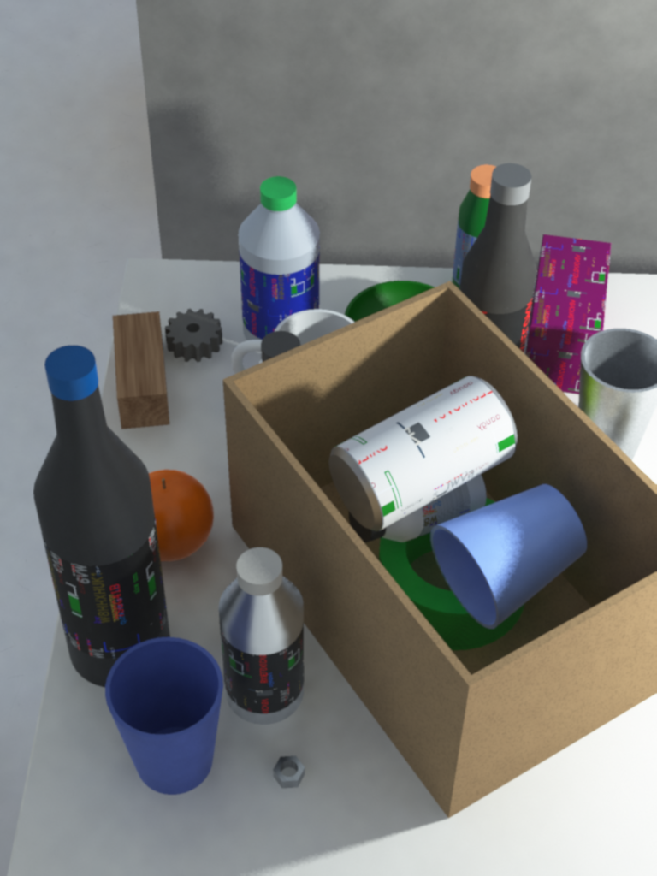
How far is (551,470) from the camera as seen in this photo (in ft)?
3.494

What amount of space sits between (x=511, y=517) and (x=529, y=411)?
0.104 m

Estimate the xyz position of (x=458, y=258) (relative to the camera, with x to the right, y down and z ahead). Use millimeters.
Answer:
(119, -164, 1302)

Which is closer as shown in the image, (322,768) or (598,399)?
(322,768)

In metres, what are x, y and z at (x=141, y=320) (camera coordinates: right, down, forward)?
(-0.164, -0.103, 1.251)

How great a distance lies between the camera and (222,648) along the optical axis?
99.0 centimetres

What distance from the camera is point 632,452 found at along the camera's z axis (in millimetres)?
1183

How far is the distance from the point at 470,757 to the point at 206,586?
0.275m

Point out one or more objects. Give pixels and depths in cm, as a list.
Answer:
- can (423, 452): 97.8 cm
- cup (624, 369): 118.1 cm

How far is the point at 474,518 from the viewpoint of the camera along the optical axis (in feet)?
3.257

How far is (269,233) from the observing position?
1.191 metres

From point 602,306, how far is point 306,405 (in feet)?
0.966

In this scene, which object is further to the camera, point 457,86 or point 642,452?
point 457,86

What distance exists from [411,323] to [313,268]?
0.162 m

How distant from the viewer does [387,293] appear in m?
1.308

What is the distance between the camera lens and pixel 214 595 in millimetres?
1103

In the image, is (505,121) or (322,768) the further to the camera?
(505,121)

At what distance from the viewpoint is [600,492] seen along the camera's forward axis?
1.016 meters
